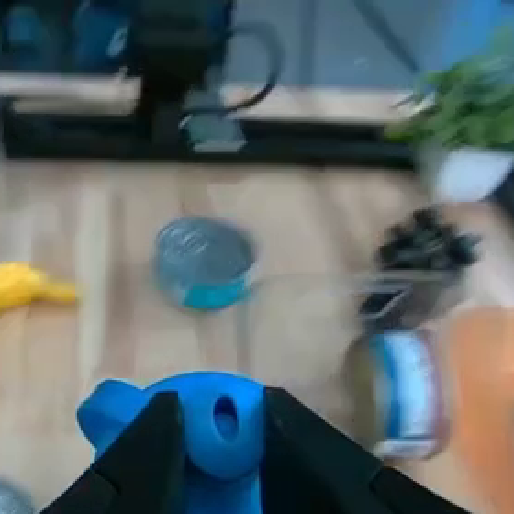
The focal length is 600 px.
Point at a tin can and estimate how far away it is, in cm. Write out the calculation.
Pixel: (204, 256)
Opposite edges: (155, 263), (252, 263)
Span in pixels = 252 - 155 = 97 px
Actual span ≈ 8.0 cm
Distance = focal length × actual span / span in pixels = 600 × 8.0 / 97 = 49.5 cm
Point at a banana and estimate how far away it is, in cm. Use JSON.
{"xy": [4, 287], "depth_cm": 45.8}
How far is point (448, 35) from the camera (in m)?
3.308
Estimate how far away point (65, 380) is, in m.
0.436
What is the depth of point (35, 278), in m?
0.472
